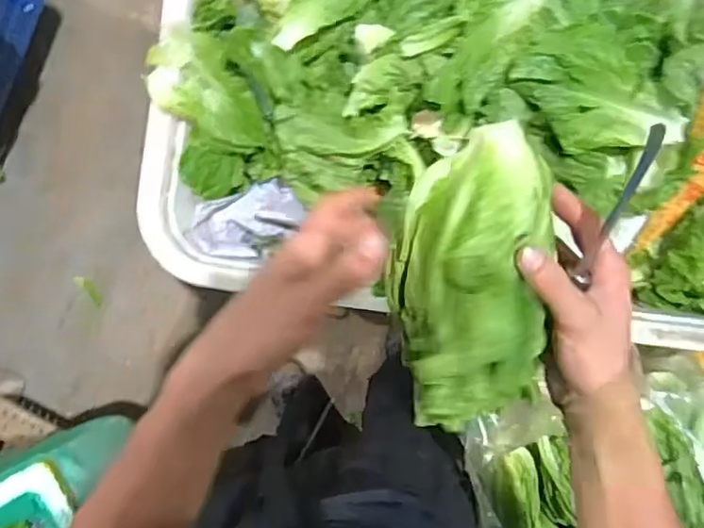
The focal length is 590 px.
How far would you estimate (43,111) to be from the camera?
1521 mm

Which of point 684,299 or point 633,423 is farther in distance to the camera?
point 684,299

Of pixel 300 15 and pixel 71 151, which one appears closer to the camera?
pixel 300 15

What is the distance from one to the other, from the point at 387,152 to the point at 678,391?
0.381m

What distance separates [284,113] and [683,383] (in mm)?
510

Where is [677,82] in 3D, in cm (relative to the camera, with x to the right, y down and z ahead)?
(32.1, -17.9, 58.0)

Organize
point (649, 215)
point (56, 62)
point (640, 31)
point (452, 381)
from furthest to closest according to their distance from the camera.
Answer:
1. point (56, 62)
2. point (649, 215)
3. point (640, 31)
4. point (452, 381)

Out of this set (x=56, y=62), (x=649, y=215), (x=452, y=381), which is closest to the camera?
(x=452, y=381)

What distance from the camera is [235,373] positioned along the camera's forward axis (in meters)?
0.321

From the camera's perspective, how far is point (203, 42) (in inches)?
26.55

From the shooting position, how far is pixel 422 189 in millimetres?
392

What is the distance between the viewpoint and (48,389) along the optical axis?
157.2 cm

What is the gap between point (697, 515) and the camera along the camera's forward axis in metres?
0.559

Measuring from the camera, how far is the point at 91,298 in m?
1.571

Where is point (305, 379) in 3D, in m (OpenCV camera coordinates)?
(-0.113, 0.279, 1.419)

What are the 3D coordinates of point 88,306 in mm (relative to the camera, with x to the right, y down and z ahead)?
(-705, 115, 1572)

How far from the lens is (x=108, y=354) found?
158.4 centimetres

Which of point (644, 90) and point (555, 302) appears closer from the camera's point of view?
point (555, 302)

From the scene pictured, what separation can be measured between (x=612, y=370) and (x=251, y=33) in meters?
0.520

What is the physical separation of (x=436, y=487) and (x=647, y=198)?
0.389 metres

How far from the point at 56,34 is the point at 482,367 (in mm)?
1564

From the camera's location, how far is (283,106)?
677 millimetres

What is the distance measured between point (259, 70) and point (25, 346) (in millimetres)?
1264
